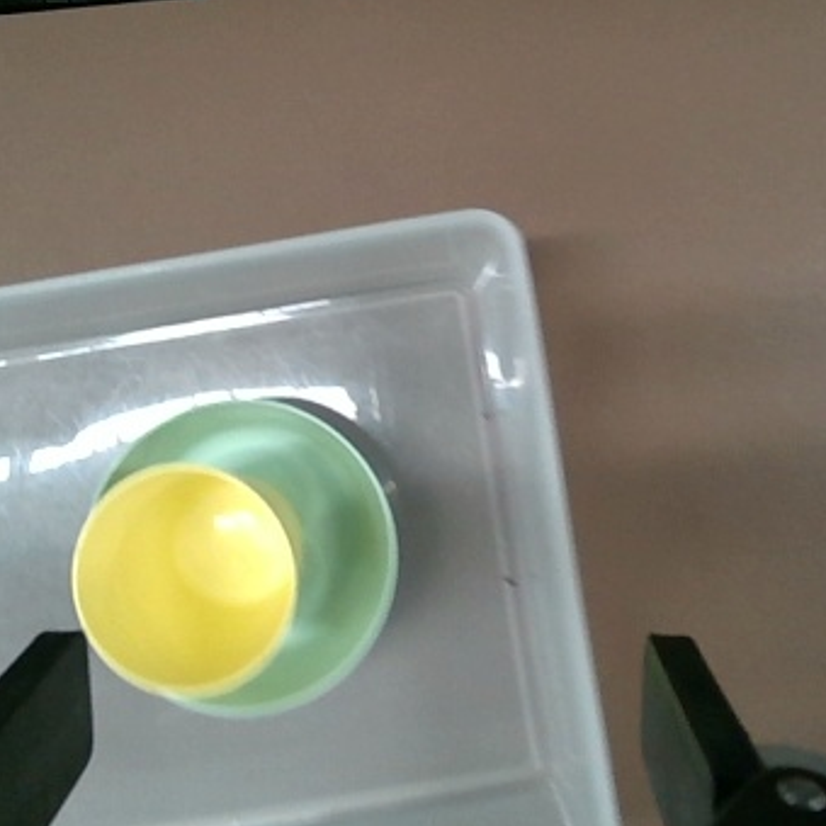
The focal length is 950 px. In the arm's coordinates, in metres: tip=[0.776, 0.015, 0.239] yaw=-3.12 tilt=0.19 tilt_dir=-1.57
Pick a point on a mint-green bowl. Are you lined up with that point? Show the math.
Mint-green bowl: pixel (280, 448)
Going straight down, the gripper lands at: (399, 552)
Error right in the image: about -0.047 m
Error up in the image: about 0.040 m
Image right, in the arm's axes = (cos(yaw), sin(yaw)) = (cos(-3.12), sin(-3.12)) = (-1.000, -0.022)
Image up, in the arm's axes = (-sin(yaw), cos(yaw)) = (0.022, -1.000)
Move = error right * image right + error up * image up = -0.047 * (-1.000, -0.022) + 0.040 * (0.022, -1.000) = (0.048, -0.039) m
New position = tip + move = (0.776, 0.015) + (0.048, -0.039) = (0.824, -0.024) m
Distance to move = sqrt(0.048^2 + (-0.039)^2) = 0.062 m
Lined up (within 0.02 m)? 0.062 >= 0.02, so no
